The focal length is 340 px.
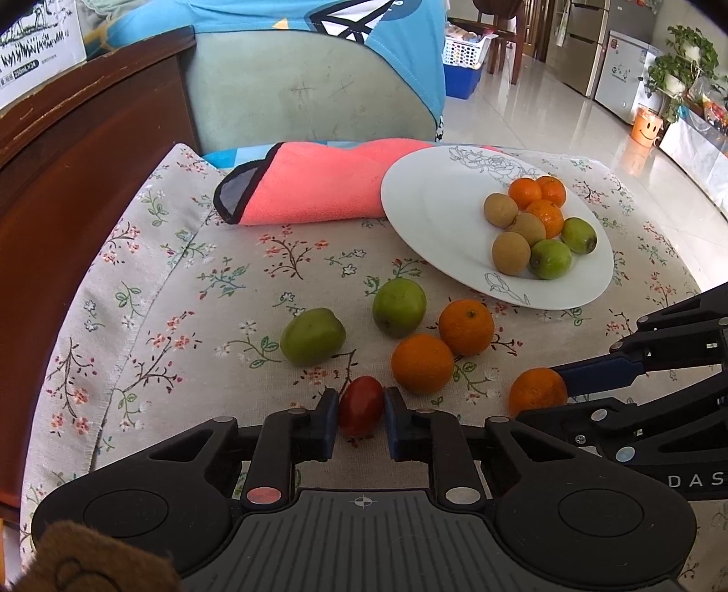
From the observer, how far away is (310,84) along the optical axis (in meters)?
0.332

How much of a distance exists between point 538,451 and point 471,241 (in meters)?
0.187

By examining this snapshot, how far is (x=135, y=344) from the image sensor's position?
0.645ft

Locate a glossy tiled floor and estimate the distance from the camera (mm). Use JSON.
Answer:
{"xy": [546, 118], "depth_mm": 1432}

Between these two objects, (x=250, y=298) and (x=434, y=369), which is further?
(x=250, y=298)

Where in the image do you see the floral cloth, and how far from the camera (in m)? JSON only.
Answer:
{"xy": [150, 291], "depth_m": 0.222}

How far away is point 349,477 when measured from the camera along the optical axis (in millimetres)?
149

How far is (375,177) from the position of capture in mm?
268

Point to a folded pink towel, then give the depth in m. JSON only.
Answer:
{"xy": [314, 186], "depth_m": 0.256}

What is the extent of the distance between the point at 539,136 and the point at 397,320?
1.531m

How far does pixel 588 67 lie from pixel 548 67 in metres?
1.121

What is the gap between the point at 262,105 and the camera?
35.0cm

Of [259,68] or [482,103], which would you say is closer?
[259,68]

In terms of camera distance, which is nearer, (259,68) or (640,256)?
(640,256)

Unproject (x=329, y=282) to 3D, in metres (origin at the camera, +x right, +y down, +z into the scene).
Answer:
(-0.023, -0.022, 0.224)

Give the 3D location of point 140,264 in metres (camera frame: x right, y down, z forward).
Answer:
(-0.174, -0.039, 0.221)

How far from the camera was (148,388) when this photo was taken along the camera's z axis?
6.92 inches

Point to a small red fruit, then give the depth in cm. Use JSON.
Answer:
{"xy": [361, 405], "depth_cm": 14.6}

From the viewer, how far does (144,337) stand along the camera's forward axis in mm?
199

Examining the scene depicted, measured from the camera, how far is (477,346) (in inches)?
6.97

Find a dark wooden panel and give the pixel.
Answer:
(68, 182)

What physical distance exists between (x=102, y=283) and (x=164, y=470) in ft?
0.659
